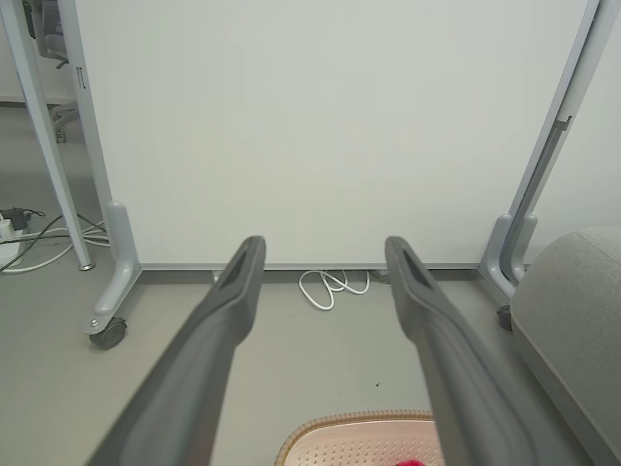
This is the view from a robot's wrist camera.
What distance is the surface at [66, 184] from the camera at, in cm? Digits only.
81
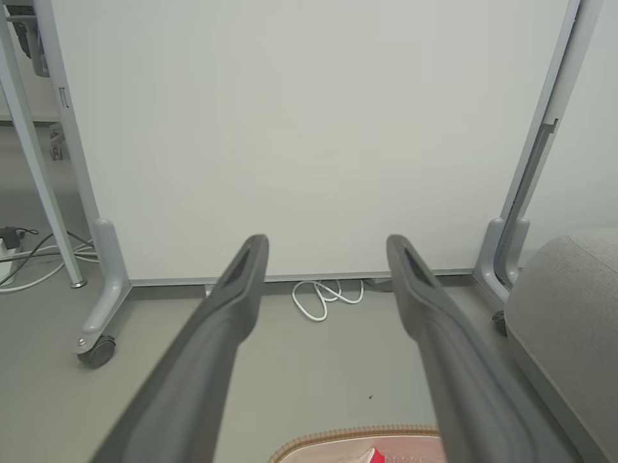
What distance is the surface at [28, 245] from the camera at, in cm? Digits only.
104
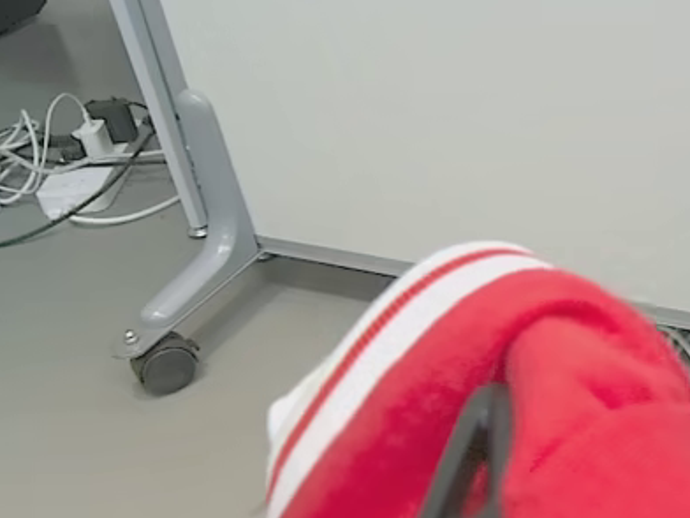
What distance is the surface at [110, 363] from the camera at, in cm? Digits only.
98
